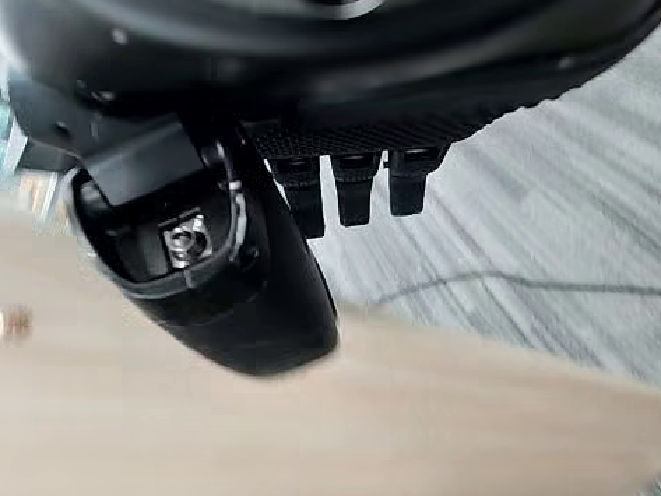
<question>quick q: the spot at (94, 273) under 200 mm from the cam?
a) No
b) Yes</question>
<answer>b</answer>
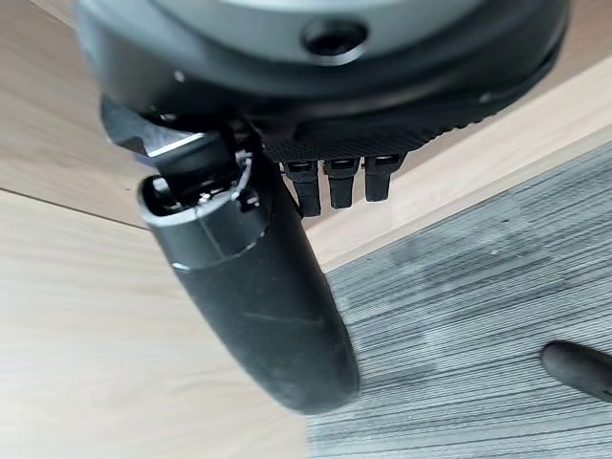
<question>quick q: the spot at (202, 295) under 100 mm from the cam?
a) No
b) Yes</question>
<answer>b</answer>
